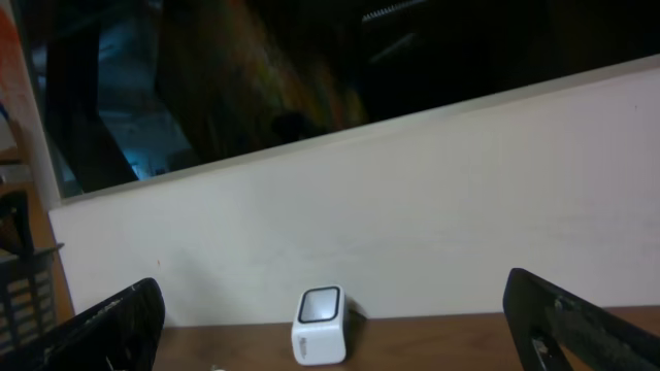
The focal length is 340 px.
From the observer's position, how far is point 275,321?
2.412 feet

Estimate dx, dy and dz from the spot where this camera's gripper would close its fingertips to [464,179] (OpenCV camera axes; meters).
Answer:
(0.238, -0.042, 0.482)

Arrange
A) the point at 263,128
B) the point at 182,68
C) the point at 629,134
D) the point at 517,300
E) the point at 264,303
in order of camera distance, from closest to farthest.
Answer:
the point at 517,300 < the point at 629,134 < the point at 264,303 < the point at 263,128 < the point at 182,68

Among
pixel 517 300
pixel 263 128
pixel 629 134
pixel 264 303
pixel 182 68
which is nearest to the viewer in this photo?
pixel 517 300

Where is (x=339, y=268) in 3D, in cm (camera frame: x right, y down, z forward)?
(2.6, 17.0, 67.2)

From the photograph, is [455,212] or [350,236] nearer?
[455,212]

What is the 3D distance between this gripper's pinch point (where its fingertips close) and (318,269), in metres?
0.609

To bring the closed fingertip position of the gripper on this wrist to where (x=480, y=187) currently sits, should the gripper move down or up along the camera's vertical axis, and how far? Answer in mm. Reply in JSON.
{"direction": "up", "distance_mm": 29}

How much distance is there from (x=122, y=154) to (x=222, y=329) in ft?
2.072

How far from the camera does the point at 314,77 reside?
0.751 metres

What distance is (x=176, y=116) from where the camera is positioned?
0.911 meters

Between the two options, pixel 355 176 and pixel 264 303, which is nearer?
pixel 355 176

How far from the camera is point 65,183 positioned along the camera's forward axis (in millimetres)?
1122

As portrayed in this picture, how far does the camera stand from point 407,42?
0.671 m

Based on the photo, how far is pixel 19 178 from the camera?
43.8cm

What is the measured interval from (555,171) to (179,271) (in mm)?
802

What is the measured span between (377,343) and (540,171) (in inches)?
15.47

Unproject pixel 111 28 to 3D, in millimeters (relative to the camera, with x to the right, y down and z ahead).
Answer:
(-619, -448, 954)

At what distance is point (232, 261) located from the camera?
2.460 ft

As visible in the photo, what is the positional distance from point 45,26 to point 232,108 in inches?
29.65

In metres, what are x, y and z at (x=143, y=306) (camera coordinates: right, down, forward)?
(-0.047, 0.032, 0.086)

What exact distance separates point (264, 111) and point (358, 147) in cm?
29.4

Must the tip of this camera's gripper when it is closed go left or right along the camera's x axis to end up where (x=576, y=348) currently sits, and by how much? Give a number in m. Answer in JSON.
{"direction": "right", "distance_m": 0.052}

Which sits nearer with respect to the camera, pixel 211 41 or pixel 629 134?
pixel 629 134

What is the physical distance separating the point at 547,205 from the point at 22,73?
1544 millimetres

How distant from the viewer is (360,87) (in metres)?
0.717

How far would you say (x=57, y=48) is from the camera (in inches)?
41.29
